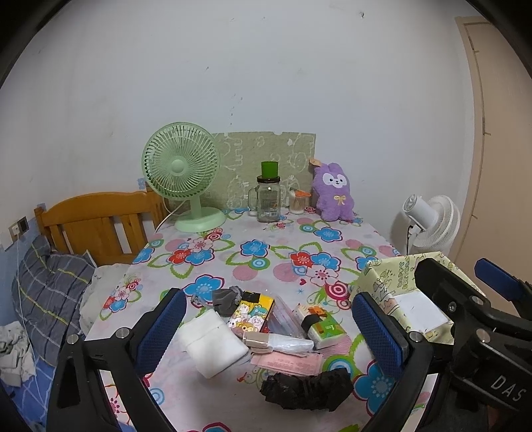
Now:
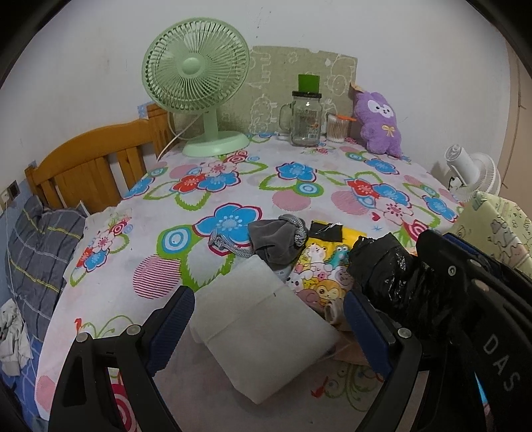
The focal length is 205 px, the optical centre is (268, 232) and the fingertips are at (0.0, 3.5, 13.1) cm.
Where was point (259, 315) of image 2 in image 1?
[209, 336]
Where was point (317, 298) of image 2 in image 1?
[241, 331]
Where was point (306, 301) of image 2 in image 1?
[235, 332]
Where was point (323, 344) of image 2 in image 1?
[240, 352]
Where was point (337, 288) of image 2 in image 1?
[252, 327]
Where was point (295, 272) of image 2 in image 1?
[232, 318]
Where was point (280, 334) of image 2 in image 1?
[219, 345]
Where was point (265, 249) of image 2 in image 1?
[218, 305]
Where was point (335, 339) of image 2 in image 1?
[246, 351]
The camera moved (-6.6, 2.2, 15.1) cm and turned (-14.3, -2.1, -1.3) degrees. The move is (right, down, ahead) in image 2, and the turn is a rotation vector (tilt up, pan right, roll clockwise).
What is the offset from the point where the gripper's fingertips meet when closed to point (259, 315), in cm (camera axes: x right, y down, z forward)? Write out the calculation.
Match in image 1: (209, 336)
Lens distortion: too large to triangulate
Depth by eye ~ 12.3 cm
Right of the camera ~ -0.6 cm
Down from the camera ~ 5.3 cm
From the fingertips = (right, down, depth) - fingertips = (-0.6, 5.3, 12.3) - (0.0, 3.5, 13.1) = (-0.6, 1.8, -0.8) cm
Between the fingers? maybe
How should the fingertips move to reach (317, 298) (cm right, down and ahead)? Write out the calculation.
Match in image 1: (241, 331)
Lens distortion: too large to triangulate
Depth by eye ~ 14.4 cm
Right of the camera ~ 3.6 cm
Down from the camera ~ 4.9 cm
From the fingertips = (right, down, depth) - fingertips = (3.6, 4.9, 14.4) - (0.0, 3.5, 13.1) = (3.6, 1.4, 1.3) cm
Between the fingers? maybe
